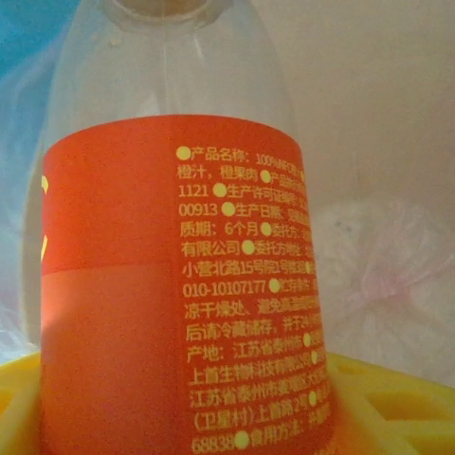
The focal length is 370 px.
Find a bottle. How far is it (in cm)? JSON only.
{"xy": [182, 346], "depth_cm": 5.5}
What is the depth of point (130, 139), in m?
0.063
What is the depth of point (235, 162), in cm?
6.4
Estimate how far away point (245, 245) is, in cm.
6.1
